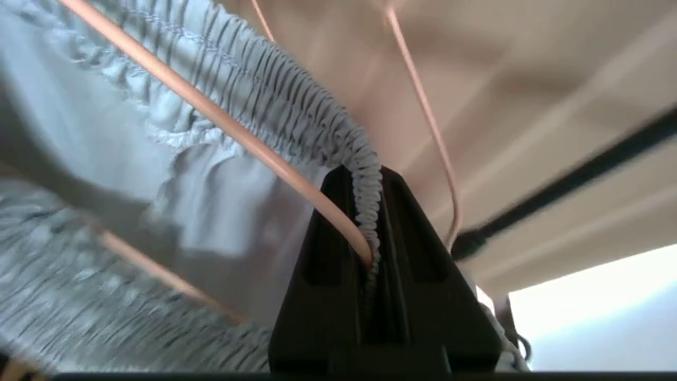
- d_depth(the surface at <359, 82>, the surface at <299, 24>): 77 millimetres
- depth reading for the surface at <346, 80>: 561 millimetres
- depth at the surface at <358, 78>: 557 millimetres
- camera-to-surface at <315, 34> distance: 493 millimetres
- dist the surface at <359, 82> to the surface at <346, 80>: 21 millimetres
- line length the surface at <299, 24> to the surface at <315, 34>: 25 millimetres
